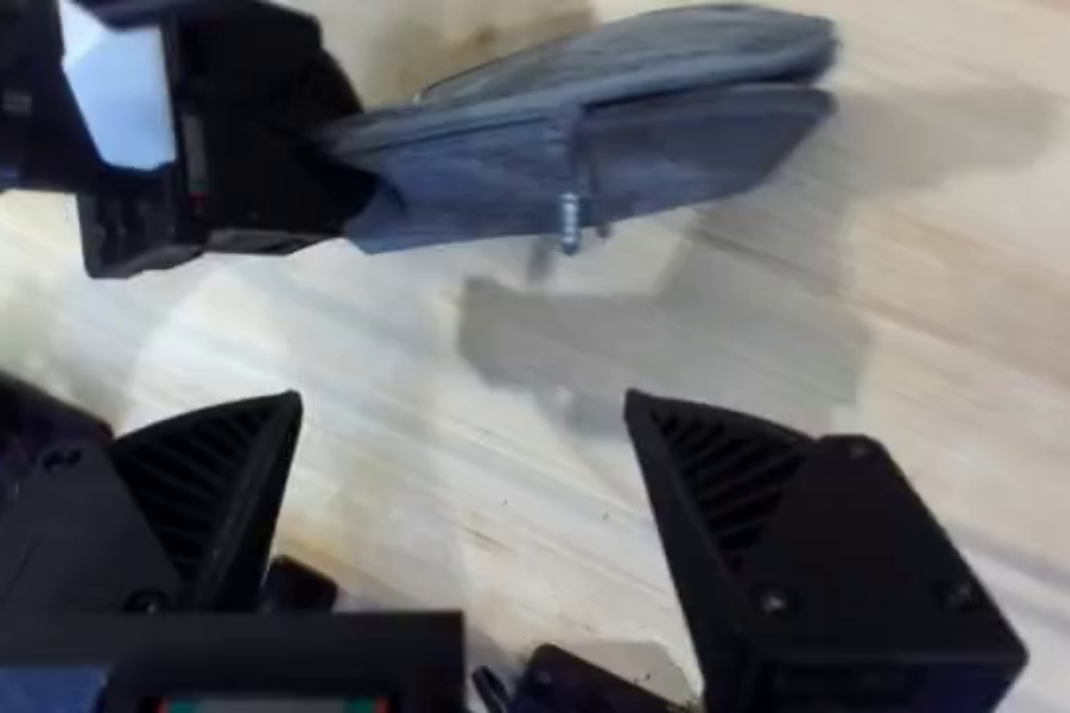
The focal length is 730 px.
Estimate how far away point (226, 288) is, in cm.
41.9
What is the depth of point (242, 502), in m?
0.14
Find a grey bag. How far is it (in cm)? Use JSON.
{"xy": [639, 117], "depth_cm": 25.4}
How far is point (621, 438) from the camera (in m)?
0.38
